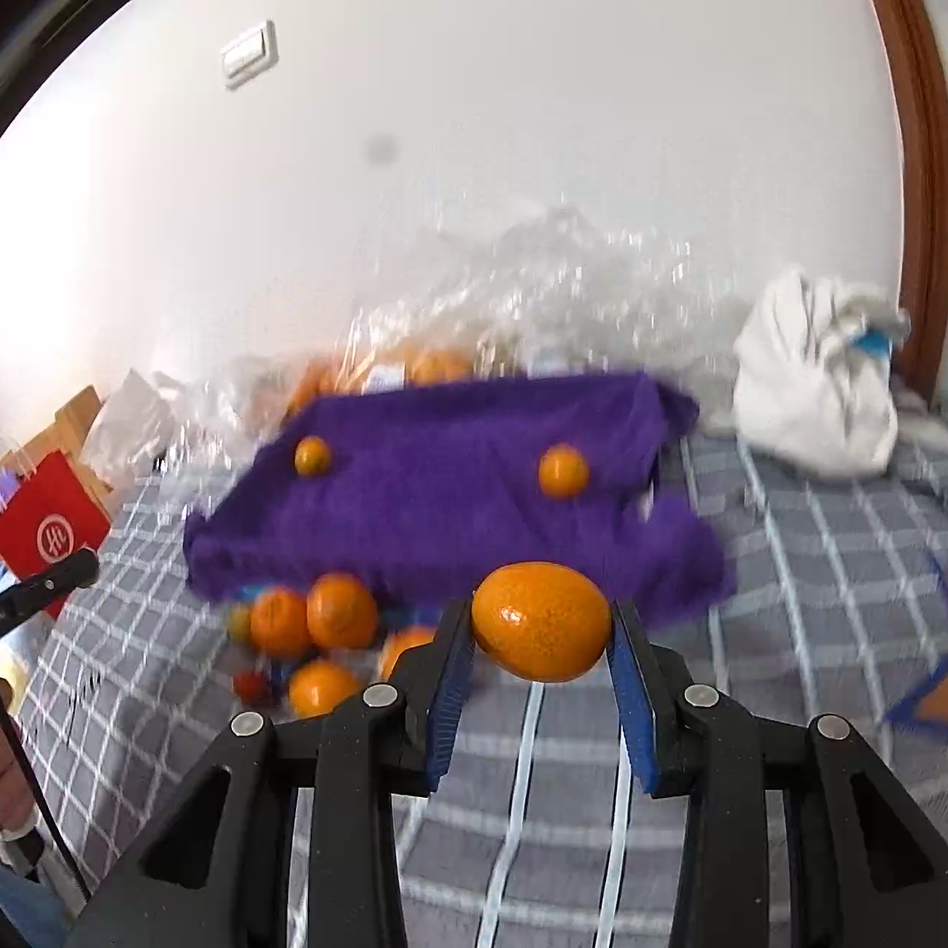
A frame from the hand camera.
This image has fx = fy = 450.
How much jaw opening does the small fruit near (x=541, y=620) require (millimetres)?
34 millimetres

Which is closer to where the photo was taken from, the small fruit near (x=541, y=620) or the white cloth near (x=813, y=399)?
The small fruit

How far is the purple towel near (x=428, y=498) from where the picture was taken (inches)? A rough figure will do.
12 inches

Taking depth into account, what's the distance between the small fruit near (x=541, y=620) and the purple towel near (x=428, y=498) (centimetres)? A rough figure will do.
23 centimetres

